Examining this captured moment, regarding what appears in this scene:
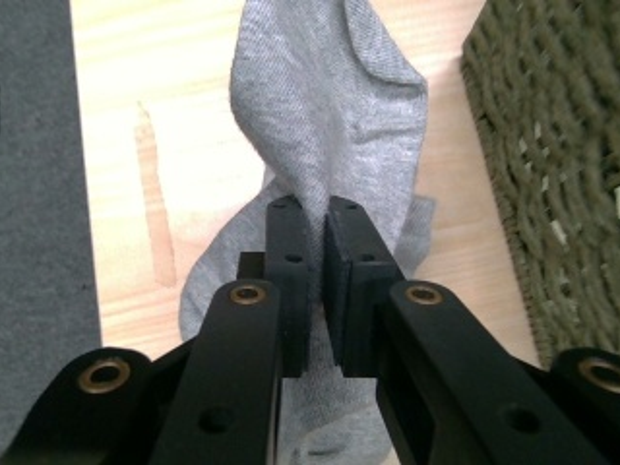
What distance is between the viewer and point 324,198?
0.113m

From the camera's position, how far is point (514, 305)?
0.182 metres

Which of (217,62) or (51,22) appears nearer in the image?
(217,62)

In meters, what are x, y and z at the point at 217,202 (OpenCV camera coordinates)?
(-0.043, -0.014, 0.191)

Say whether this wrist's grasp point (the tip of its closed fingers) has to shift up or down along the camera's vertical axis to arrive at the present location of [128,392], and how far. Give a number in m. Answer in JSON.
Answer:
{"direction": "down", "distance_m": 0.020}

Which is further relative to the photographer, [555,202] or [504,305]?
[504,305]

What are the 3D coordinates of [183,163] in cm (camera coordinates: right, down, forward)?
(-6.0, -3.2, 19.5)

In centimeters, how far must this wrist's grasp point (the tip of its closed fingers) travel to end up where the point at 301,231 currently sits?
1.6

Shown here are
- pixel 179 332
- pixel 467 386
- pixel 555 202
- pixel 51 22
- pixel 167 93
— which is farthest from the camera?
pixel 51 22

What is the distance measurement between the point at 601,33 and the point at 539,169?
50 millimetres

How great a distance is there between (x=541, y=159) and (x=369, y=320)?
0.354 ft

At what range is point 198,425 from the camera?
4.9 cm

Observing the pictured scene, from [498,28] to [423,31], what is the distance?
1.95 inches

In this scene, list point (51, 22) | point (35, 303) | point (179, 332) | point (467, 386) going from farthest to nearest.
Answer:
point (51, 22) → point (35, 303) → point (179, 332) → point (467, 386)

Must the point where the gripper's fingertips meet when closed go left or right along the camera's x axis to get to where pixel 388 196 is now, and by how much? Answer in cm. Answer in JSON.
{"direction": "right", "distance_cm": 2.4}

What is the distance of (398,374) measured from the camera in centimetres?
7.8

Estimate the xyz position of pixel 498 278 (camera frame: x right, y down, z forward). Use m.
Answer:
(0.080, 0.019, 0.184)

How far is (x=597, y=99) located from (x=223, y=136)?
0.143 m

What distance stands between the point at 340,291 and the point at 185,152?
0.136 metres

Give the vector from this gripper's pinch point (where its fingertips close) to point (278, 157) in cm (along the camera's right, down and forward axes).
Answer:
(-1.1, -2.2, 0.2)

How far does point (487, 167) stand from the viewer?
192 millimetres

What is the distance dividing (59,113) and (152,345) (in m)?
0.923

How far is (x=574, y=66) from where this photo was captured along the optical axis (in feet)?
0.427

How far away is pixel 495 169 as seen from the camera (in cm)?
18.6

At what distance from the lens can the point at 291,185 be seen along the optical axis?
11.6 cm

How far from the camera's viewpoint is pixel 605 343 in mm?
139
